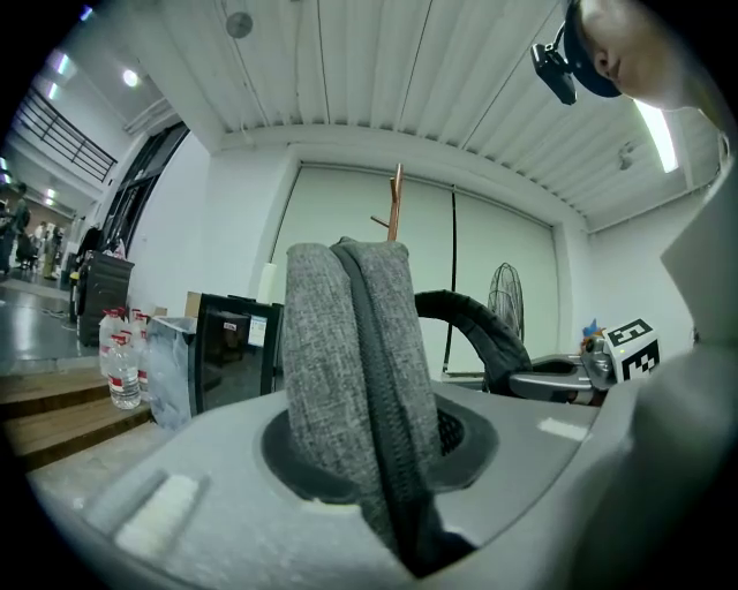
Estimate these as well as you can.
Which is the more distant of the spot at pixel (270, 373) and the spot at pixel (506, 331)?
the spot at pixel (270, 373)

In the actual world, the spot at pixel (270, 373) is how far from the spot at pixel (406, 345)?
2.3 feet

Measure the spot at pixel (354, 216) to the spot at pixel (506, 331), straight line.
5.4 feet

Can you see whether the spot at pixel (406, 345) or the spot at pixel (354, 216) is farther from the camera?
the spot at pixel (354, 216)

